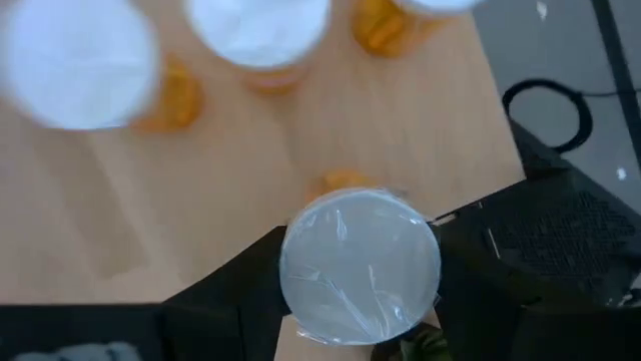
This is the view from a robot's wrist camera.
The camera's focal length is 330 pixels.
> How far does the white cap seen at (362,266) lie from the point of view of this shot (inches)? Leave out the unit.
3.9
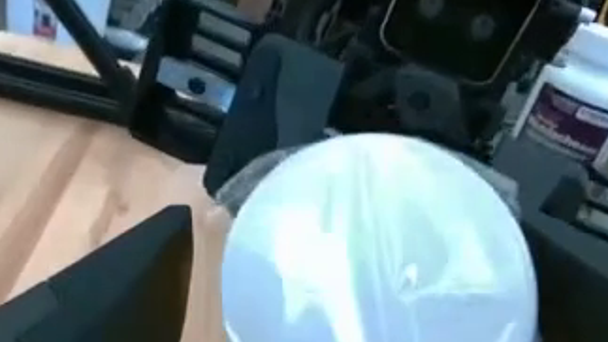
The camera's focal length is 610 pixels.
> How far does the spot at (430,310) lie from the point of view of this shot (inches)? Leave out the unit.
3.3
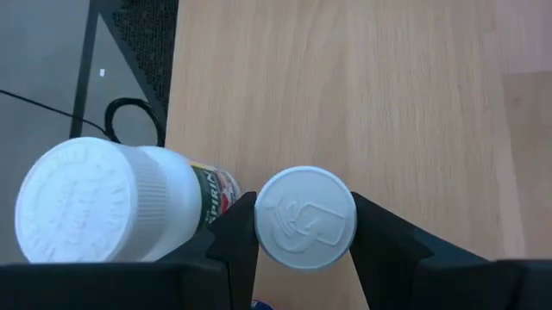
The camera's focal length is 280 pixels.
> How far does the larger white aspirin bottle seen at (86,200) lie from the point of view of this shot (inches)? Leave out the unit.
3.0
